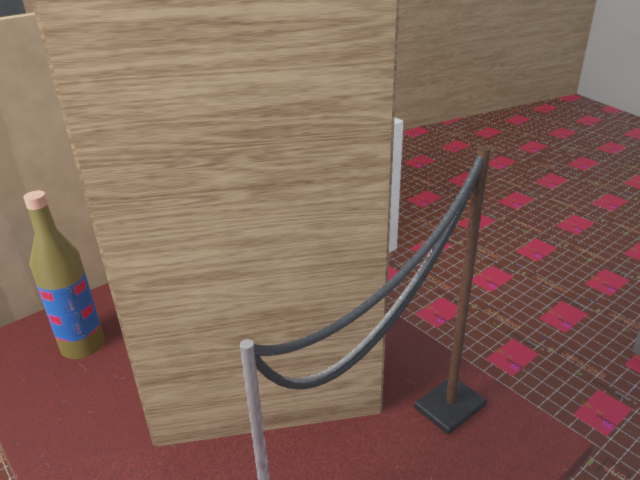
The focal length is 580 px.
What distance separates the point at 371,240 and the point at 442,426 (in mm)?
325

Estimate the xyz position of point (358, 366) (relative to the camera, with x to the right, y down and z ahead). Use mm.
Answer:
(55, 181, 829)

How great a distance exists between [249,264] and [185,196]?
0.118 m

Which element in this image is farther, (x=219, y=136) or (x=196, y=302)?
(x=196, y=302)

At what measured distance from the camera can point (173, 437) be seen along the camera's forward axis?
0.844 m

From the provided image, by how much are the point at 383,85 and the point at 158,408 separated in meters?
0.531

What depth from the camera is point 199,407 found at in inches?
32.32

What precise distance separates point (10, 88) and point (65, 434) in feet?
1.848

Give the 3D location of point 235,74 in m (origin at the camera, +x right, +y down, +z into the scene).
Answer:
(-0.085, -0.167, 0.586)

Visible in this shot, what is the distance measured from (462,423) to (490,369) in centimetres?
104.9

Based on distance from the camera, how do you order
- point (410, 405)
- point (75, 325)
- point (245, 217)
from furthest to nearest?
1. point (75, 325)
2. point (410, 405)
3. point (245, 217)

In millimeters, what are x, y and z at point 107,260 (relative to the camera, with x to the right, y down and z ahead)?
(-247, 24, 674)

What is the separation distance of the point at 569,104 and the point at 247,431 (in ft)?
12.182

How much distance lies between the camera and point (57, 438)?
2.840 feet

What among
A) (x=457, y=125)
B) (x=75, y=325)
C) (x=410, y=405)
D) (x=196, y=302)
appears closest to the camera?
(x=196, y=302)

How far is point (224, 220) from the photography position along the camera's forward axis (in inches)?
26.42

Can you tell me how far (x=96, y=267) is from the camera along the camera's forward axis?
1.190m

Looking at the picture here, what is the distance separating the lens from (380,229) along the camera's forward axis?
0.712 metres

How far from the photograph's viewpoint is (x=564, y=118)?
368.0 cm

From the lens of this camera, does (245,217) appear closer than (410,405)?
Yes

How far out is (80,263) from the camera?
0.952m

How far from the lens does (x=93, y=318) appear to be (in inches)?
39.37
